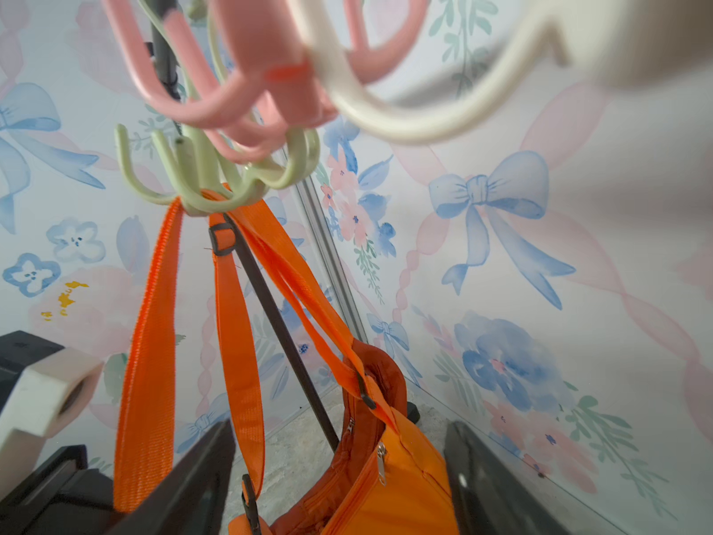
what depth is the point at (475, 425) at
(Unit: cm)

around 51.8 centimeters

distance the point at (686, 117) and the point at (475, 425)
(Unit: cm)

around 46.7 centimeters

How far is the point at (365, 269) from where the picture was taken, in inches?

around 24.3 inches

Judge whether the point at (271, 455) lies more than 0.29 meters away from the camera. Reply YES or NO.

YES

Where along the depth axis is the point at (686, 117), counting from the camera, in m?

around 0.197 meters

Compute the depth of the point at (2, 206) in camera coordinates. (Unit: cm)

around 40.9 centimeters

